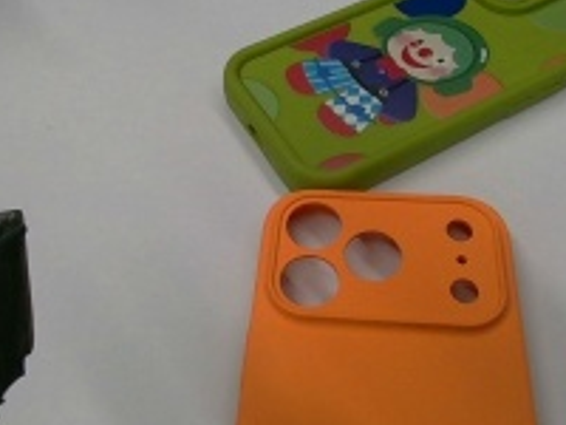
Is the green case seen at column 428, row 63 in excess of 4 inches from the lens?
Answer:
Yes.
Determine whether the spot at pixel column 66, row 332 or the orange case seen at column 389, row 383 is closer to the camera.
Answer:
The orange case seen at column 389, row 383.
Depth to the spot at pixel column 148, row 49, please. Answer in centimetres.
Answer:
26.1 centimetres.
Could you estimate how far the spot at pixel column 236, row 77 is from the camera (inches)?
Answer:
9.0 inches.
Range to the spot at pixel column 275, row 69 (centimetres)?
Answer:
23.2 centimetres.
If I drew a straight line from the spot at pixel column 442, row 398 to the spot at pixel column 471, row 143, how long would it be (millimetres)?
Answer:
98 millimetres.
